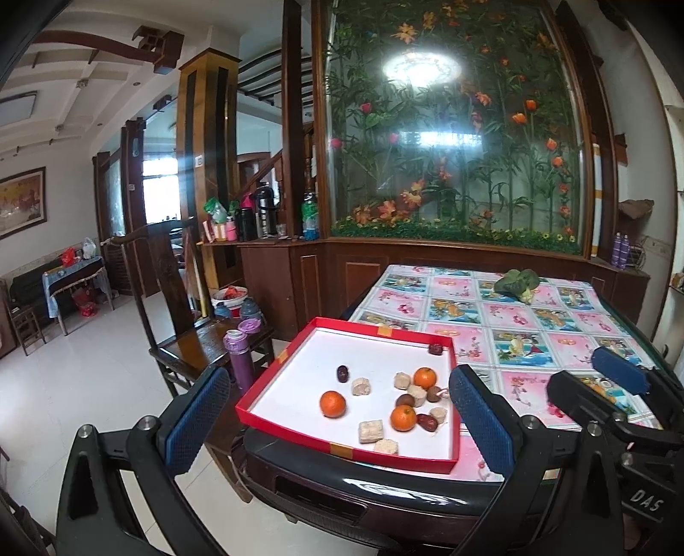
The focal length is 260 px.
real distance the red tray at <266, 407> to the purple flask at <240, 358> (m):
0.38
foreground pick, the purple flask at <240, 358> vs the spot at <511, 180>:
purple flask at <240, 358>
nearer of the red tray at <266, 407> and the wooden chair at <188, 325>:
red tray
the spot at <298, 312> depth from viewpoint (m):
1.81
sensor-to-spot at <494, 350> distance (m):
0.43
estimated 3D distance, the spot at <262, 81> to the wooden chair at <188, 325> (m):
3.67
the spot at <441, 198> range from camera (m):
1.45
